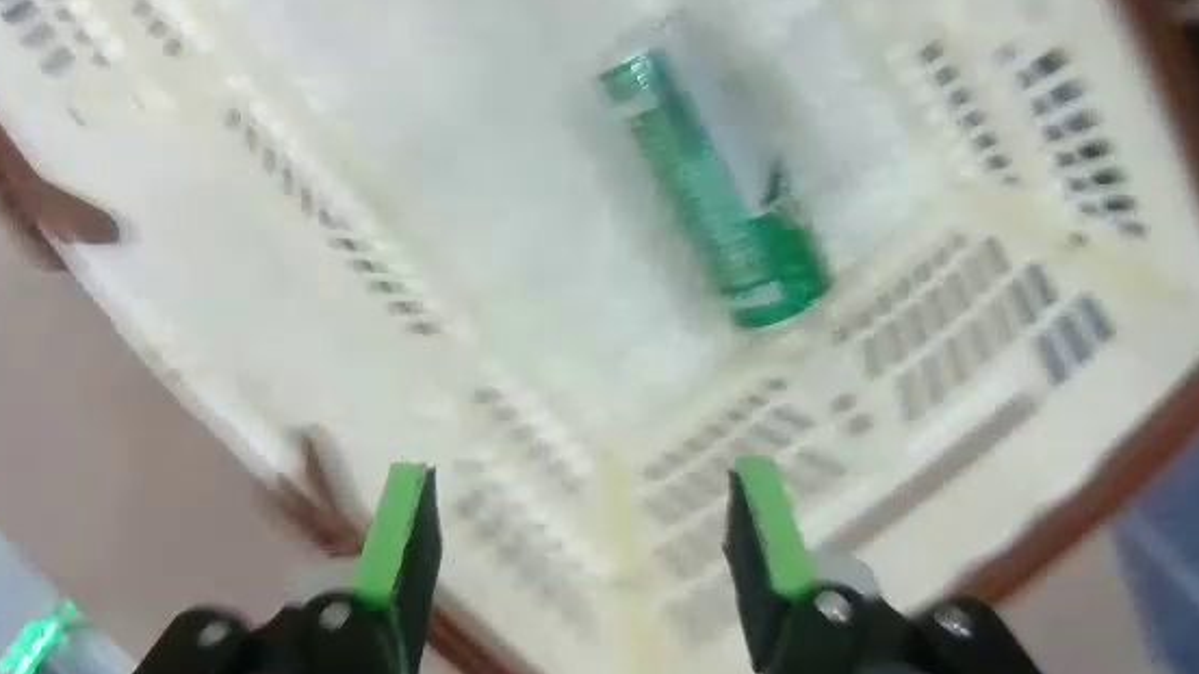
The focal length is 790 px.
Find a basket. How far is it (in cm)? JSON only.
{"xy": [278, 3], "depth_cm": 33.4}
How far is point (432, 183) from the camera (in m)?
0.357
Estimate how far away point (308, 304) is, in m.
0.248
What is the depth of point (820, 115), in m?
0.343
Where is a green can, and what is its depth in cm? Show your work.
Position in the image: (716, 167)
Endpoints: (673, 201), (771, 145)
Size in the image = √((771 - 673)² + (201 - 145)²) = 113 px
Actual size ≈ 4.7 cm
Distance from the camera = focal length × actual size / size in the image = 790 × 4.7 / 113 = 32.9 cm
